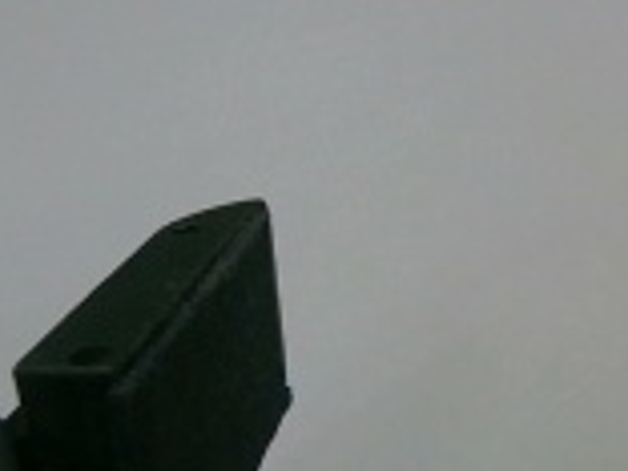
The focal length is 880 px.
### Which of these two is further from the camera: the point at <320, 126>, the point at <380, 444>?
The point at <320, 126>, it's more distant.

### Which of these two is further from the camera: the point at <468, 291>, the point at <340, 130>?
The point at <340, 130>, it's more distant.

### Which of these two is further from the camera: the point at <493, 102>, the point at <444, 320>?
The point at <493, 102>, it's more distant.

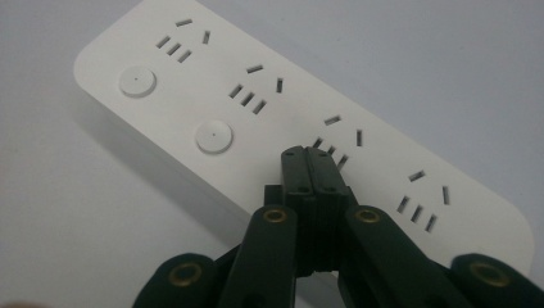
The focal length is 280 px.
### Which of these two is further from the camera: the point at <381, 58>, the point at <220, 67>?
The point at <381, 58>, it's more distant.

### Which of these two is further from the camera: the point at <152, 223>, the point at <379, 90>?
The point at <379, 90>, it's more distant.

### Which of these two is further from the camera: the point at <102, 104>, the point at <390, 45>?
The point at <390, 45>, it's more distant.

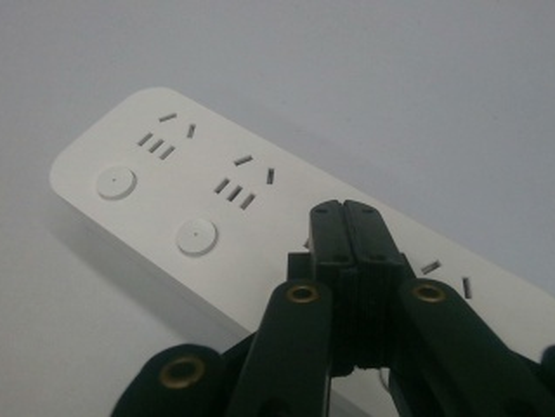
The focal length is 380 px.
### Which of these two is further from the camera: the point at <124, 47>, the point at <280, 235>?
The point at <124, 47>, it's more distant.

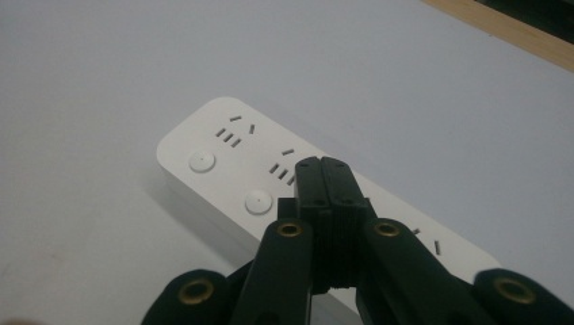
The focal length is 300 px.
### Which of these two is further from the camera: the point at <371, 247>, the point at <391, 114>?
The point at <391, 114>, it's more distant.

